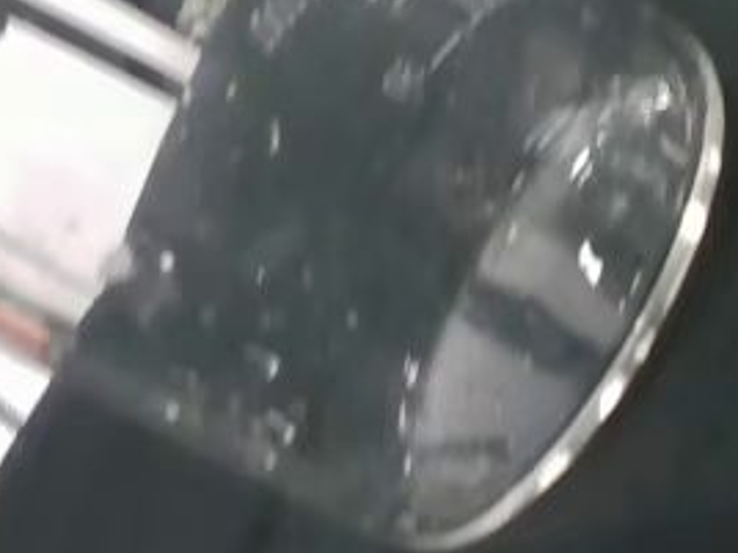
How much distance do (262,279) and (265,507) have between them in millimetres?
87

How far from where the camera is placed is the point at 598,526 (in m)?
0.15

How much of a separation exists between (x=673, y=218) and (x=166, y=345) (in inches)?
1.91

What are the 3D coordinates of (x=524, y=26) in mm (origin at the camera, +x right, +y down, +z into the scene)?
(15, -25, 162)

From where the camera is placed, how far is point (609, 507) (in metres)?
0.15

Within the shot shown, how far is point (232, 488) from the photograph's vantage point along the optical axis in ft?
0.84

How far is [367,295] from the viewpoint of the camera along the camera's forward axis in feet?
0.52

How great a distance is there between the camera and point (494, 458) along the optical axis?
0.531 ft

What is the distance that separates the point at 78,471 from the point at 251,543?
0.446ft

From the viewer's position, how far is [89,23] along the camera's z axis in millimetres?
148

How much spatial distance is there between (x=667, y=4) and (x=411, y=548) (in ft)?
0.23

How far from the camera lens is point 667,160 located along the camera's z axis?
160mm

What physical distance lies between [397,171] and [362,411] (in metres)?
0.02

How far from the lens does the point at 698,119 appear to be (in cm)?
16.3

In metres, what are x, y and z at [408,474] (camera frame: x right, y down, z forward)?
(0.004, 0.019, 0.164)

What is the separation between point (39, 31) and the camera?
0.15m

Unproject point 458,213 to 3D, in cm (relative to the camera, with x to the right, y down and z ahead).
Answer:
(0.8, -0.6, 15.8)
